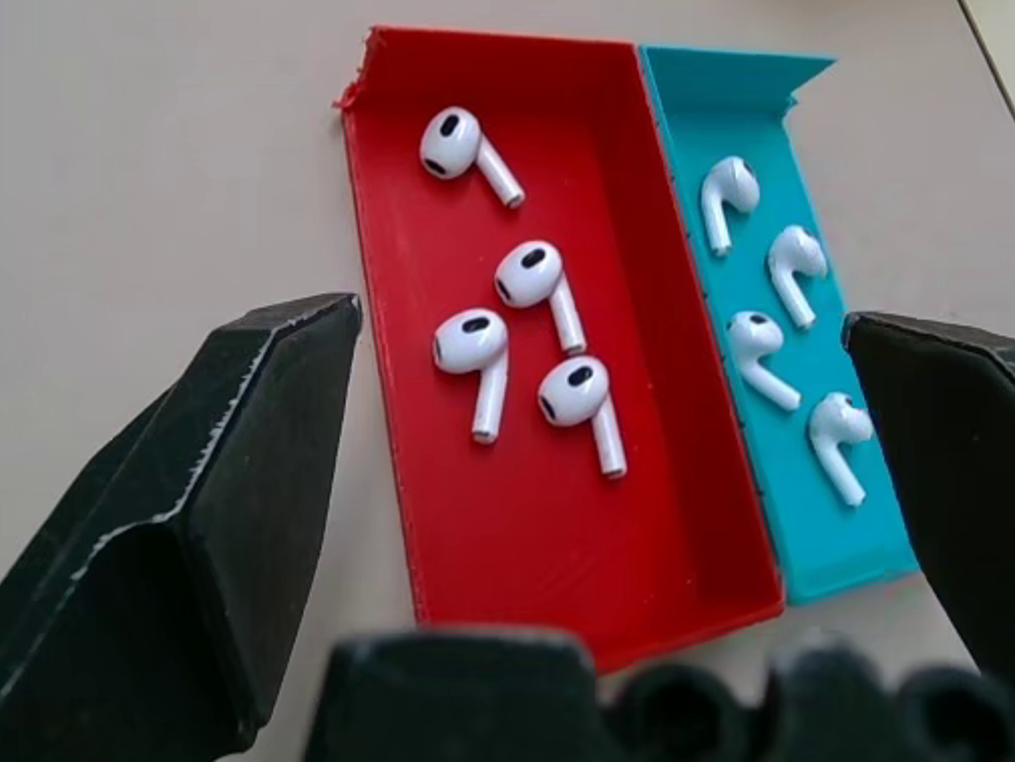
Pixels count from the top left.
* **the red tray near (650, 561) ↔ the blue tray near (720, 103) distance:** 14cm
* **the red tray near (650, 561) grasp width:** 8cm
* **object length the red tray near (650, 561):** 15cm
